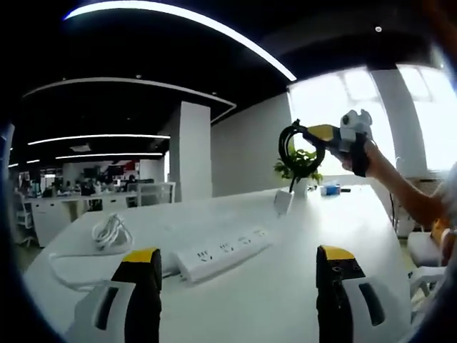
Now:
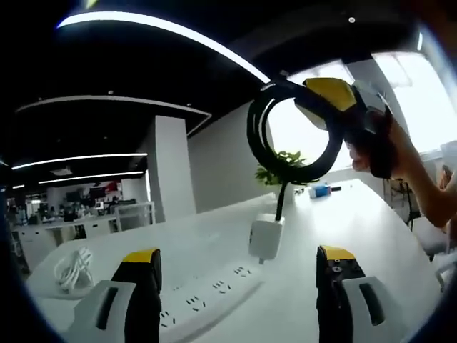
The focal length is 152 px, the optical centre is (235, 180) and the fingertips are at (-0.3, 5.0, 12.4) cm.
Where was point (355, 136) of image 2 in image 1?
[338, 151]
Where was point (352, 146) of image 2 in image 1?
[339, 155]
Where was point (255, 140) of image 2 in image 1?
[282, 150]
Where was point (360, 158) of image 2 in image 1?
[344, 162]
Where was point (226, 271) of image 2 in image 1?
[233, 238]
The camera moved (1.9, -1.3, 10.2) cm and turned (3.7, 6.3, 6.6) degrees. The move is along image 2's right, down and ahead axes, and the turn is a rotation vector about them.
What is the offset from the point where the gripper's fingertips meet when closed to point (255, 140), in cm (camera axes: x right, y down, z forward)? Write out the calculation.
Match in image 1: (282, 150)
Lens distortion: too large to triangulate
Estimated depth ≈ 14.6 cm
Right of the camera ≈ 1.9 cm
Down from the camera ≈ -4.0 cm
Offset = (right, down, depth) − fingertips = (1.9, -4.0, 14.6) − (-0.3, 5.0, 12.4) = (2.2, -9.0, 2.2) cm
Is that point where the fingertips would close? no
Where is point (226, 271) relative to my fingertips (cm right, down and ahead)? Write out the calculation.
Match in image 1: (233, 238)
Lens distortion: too large to triangulate
Estimated depth ≈ 20.2 cm
Right of the camera ≈ -1.4 cm
Down from the camera ≈ 14.0 cm
Offset = (right, down, depth) − fingertips = (-1.4, 14.0, 20.2) − (-0.3, 5.0, 12.4) = (-1.1, 9.0, 7.8) cm
Is that point where the fingertips would close? no
